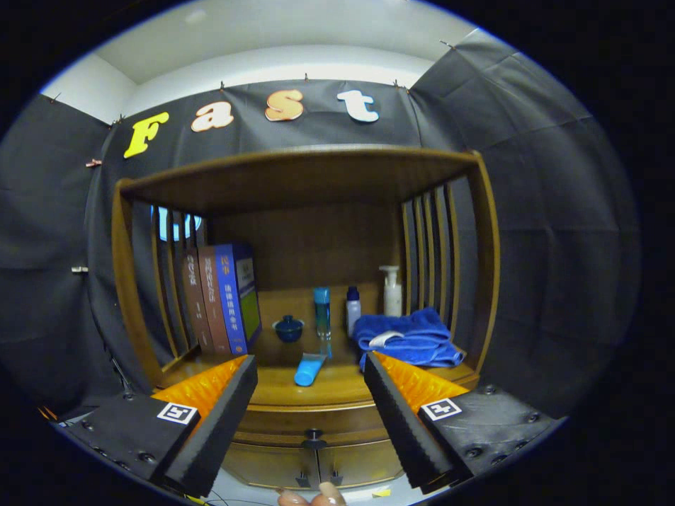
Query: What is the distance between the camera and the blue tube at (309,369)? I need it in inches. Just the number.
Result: 13.5
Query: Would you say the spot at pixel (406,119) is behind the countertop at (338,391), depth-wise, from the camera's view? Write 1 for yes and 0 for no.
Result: 1
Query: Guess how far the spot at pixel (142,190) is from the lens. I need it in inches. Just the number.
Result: 9.9
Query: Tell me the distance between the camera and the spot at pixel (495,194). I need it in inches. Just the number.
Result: 29.5
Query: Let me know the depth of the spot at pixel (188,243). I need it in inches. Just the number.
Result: 17.9
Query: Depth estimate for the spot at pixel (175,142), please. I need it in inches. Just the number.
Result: 32.0
